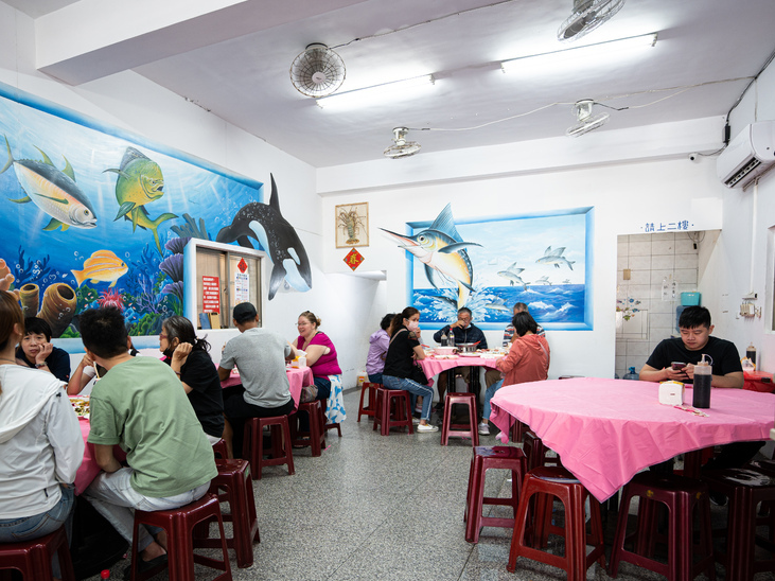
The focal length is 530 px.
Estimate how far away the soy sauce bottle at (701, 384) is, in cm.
244.3
